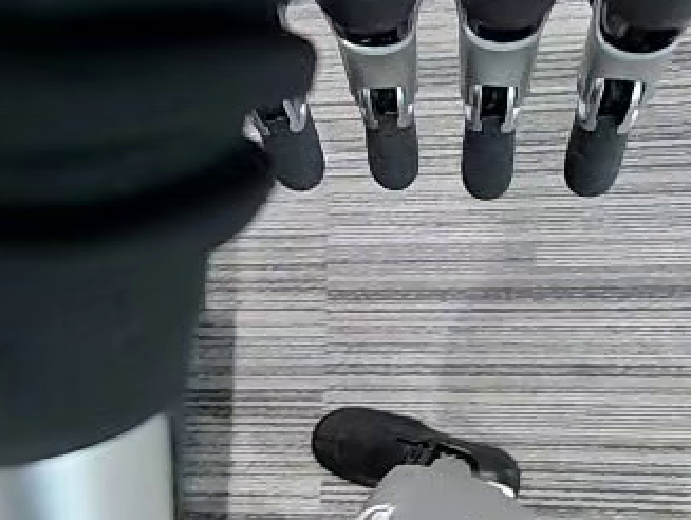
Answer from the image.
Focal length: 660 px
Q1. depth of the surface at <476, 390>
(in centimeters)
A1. 55.7

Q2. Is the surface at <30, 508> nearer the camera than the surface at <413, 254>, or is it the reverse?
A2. surface at <30, 508>

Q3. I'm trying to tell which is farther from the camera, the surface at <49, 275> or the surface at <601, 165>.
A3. surface at <601, 165>

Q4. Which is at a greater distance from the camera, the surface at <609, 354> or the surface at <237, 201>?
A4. surface at <609, 354>

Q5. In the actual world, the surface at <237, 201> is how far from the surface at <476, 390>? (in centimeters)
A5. 51.6

